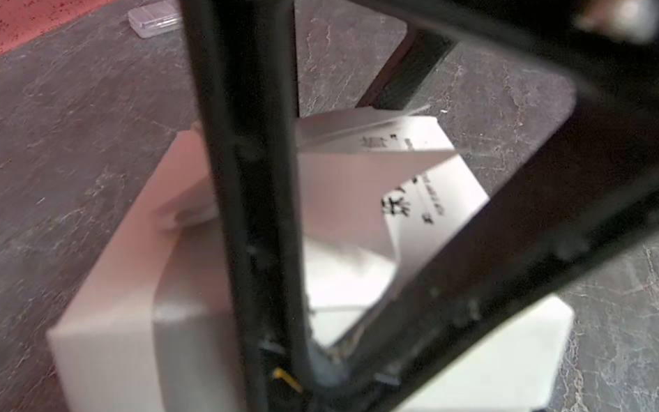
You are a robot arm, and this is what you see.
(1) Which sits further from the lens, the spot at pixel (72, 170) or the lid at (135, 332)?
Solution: spot at pixel (72, 170)
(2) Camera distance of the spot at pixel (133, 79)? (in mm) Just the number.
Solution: 440
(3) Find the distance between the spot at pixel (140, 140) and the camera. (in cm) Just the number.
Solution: 38.2
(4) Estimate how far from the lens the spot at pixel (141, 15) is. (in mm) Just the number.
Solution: 498
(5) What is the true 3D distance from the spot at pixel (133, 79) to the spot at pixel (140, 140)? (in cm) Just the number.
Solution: 9.3
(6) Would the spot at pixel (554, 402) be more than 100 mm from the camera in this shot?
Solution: Yes.
